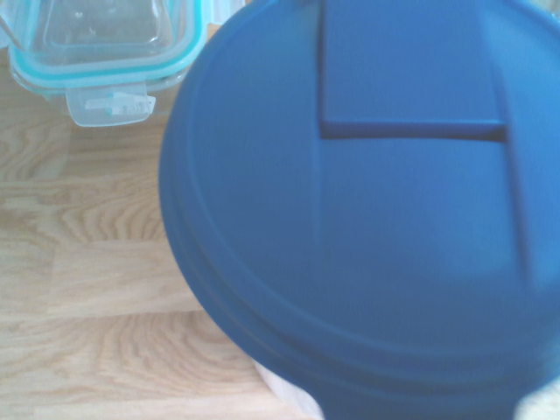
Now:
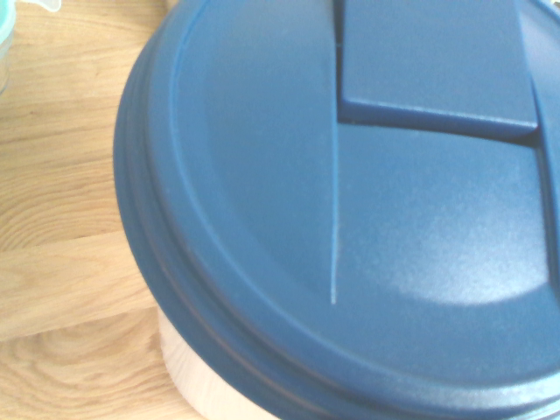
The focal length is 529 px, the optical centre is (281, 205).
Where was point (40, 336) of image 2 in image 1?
[193, 314]
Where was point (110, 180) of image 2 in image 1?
hidden
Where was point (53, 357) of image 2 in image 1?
[201, 334]
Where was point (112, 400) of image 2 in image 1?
[243, 381]
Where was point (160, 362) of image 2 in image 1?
hidden
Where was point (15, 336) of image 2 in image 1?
[174, 310]
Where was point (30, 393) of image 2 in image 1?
[179, 361]
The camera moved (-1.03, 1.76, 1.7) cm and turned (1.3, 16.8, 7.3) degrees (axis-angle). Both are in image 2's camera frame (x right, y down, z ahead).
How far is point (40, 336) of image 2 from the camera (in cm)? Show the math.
Same point in image 1: (193, 314)
Lens distortion: small
Corrected for the turn = (193, 314) rotated by (-1.3, -16.8, -7.3) degrees = (37, 360)
Parallax in y = 360 - 336 = 24 px
Pixels from centre = 360 - 205 = 155 px
Depth = (focal length · move down - pixels from centre · move ahead) / parallax = (529 · 1.76 - 155 · 1.7) / 24 = (931.04 - 263.5) / 24 = 667.54 / 24 = 27.8 cm
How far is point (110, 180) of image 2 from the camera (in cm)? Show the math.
Same point in image 1: hidden, so can't triangulate
Depth ≈ 32.1 cm
